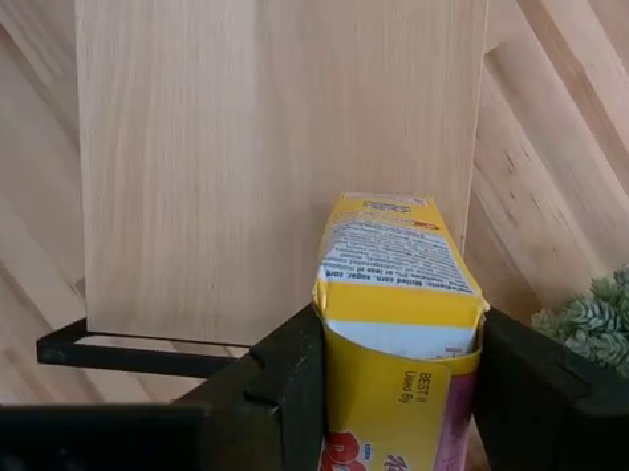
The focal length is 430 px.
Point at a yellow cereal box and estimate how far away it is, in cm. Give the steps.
Pixel: (401, 305)
Opposite edges: (325, 335), (477, 335)
Size in pixels = 477 - 325 = 152 px
Real size ≈ 3.1 cm
Distance from the camera = focal length * real size / size in pixels = 430 * 3.1 / 152 = 8.8 cm
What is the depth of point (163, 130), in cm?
21.3
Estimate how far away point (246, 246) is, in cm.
21.9
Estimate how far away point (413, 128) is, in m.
0.204
